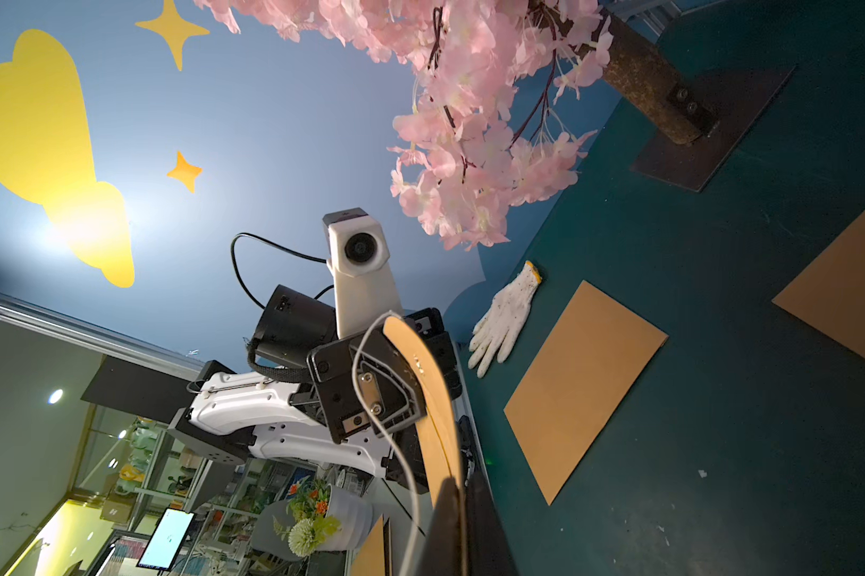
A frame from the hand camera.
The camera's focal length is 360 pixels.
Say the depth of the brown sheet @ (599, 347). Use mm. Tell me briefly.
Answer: About 468 mm from the camera.
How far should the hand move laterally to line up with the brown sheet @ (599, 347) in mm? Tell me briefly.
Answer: About 183 mm right, I think.
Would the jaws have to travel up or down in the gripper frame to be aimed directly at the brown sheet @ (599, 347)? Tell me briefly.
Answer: It's down in the gripper's frame.
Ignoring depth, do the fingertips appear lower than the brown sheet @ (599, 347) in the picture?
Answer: Yes.
